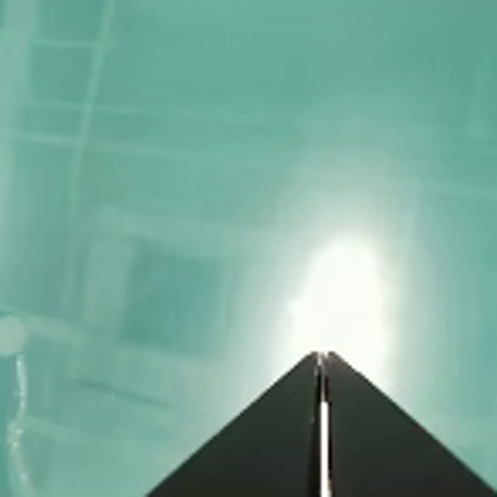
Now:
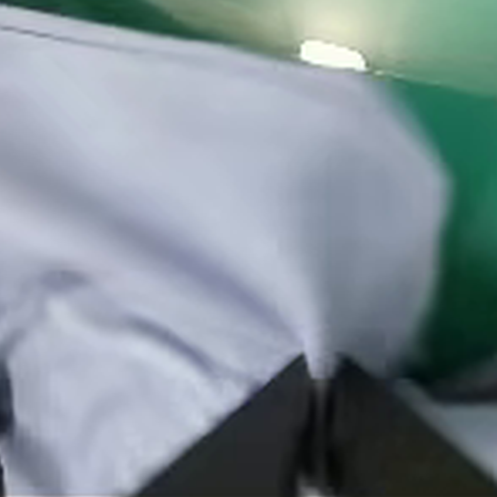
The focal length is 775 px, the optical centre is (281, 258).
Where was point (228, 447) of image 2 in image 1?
on the gripper
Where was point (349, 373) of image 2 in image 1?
on the gripper
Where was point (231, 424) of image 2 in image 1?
on the gripper
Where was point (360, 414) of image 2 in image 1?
on the gripper
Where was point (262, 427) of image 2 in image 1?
on the gripper
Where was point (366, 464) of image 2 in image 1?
on the gripper
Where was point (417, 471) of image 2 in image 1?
on the gripper
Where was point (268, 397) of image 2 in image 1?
on the gripper
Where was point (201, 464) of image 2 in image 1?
on the gripper
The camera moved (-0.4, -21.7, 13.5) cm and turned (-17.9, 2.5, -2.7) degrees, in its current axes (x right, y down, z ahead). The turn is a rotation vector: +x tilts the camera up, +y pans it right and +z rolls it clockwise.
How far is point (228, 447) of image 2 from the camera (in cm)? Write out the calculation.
Same point in image 1: it moves with the camera, so can't triangulate
Estimated depth ≈ 11.9 cm
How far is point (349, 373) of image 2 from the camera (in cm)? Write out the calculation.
Same point in image 1: it moves with the camera, so can't triangulate
Estimated depth ≈ 15.0 cm
